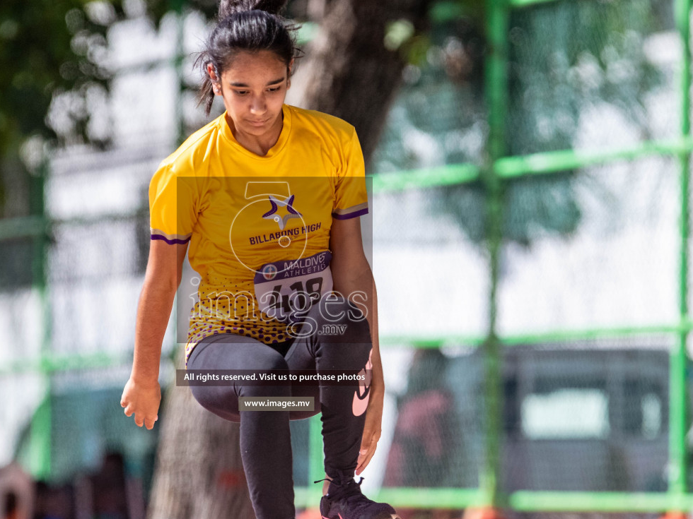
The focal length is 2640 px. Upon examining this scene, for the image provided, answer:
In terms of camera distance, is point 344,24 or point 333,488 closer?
point 333,488

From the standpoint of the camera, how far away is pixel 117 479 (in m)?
17.6

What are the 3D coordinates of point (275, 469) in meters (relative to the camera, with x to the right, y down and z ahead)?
(-0.16, 0.46, 5.80)

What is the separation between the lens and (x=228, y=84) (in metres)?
5.75

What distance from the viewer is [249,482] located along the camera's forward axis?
19.4 ft

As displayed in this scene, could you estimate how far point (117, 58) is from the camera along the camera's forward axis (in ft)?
61.2

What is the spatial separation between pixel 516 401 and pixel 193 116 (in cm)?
335

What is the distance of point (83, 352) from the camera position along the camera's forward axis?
19.3m

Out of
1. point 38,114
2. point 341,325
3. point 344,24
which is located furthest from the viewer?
point 38,114

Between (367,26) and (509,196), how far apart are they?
359 centimetres

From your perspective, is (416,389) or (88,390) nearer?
(416,389)

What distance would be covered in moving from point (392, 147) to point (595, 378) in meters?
2.52

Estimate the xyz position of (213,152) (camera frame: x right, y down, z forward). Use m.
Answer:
(-0.30, -0.24, 5.88)

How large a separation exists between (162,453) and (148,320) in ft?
27.0

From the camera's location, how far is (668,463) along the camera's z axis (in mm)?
13984

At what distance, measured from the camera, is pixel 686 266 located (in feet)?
45.8

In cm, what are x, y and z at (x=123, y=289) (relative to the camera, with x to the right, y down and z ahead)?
(-160, 22, 1887)

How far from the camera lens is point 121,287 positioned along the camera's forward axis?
62.0 feet

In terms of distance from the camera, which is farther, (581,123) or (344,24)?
(581,123)

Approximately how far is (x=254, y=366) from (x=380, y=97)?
646 centimetres

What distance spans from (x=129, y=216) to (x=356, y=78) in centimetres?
712

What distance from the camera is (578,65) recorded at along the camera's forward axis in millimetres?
15143

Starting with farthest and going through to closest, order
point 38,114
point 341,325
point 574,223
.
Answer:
1. point 38,114
2. point 574,223
3. point 341,325
